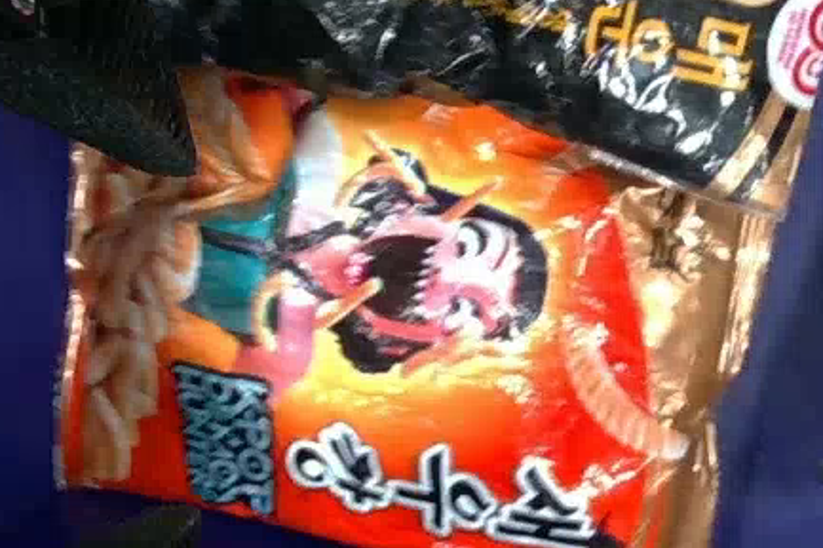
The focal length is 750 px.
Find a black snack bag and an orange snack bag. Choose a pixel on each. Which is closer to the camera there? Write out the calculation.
Black snack bag: pixel (650, 23), depth ≈ 16.5 cm
Orange snack bag: pixel (409, 337), depth ≈ 20.4 cm
Compare the depths: 16.5 < 20.4
Closer: black snack bag
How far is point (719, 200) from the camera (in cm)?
18.0
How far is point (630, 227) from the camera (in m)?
0.195
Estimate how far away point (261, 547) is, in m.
0.242
